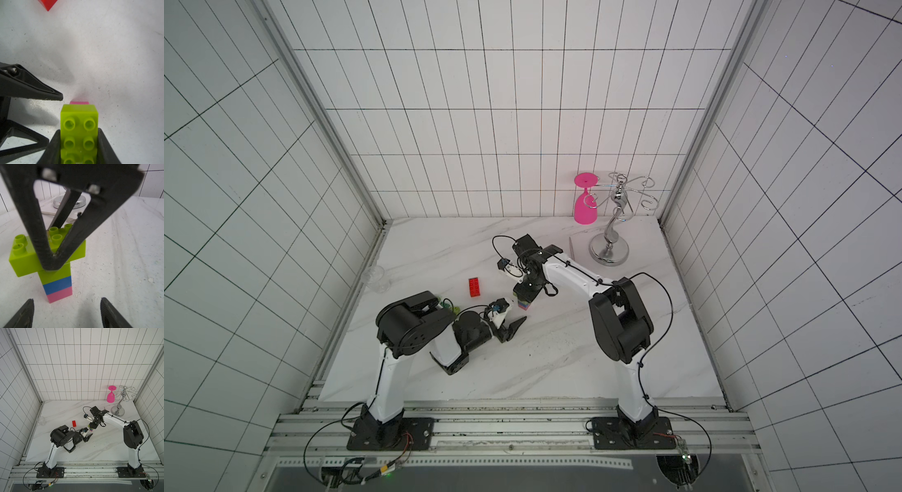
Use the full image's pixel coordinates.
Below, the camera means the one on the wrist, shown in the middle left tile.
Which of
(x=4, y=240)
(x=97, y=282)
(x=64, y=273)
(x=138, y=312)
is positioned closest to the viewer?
(x=64, y=273)

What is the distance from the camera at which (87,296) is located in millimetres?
122

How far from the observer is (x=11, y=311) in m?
0.098

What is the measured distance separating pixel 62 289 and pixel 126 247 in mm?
149

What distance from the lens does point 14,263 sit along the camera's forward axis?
6.2cm

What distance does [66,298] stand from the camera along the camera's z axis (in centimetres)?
11.7

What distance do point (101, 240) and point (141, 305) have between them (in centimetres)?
12.6

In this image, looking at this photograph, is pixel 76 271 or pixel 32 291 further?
pixel 76 271

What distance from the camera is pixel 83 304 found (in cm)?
11.4

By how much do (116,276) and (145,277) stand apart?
0.128 ft

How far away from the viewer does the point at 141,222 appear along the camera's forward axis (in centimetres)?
28.9

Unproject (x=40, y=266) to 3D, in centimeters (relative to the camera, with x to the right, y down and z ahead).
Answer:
(-3.3, 1.5, 7.3)

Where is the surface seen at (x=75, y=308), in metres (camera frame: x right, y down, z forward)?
(-0.008, 0.067, 0.109)

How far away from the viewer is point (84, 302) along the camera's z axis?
0.116 metres

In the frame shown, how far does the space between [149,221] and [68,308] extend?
29.5 centimetres

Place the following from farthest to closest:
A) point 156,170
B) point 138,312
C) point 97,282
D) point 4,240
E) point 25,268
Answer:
point 156,170 → point 4,240 → point 97,282 → point 138,312 → point 25,268

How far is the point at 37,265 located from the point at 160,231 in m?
0.283

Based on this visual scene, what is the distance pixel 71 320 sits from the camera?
10.1 cm

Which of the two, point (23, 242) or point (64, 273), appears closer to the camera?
point (23, 242)

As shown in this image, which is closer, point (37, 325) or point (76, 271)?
point (37, 325)

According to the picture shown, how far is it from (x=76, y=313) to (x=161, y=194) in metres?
0.641

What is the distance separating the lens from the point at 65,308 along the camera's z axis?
108 millimetres

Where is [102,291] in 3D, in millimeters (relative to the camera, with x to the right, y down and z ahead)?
(25, 55, 129)
